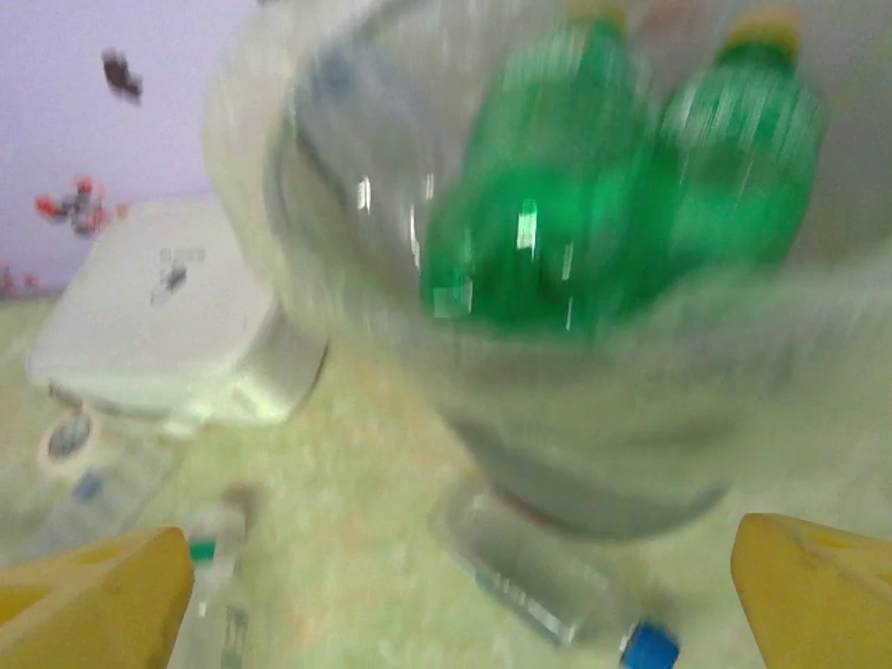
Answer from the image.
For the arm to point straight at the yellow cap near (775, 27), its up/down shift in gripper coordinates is 9.5 cm up.
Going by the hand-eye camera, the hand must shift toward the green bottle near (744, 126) up.
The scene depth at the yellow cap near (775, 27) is 22.0 cm.
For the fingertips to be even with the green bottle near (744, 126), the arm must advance 13.2 cm.
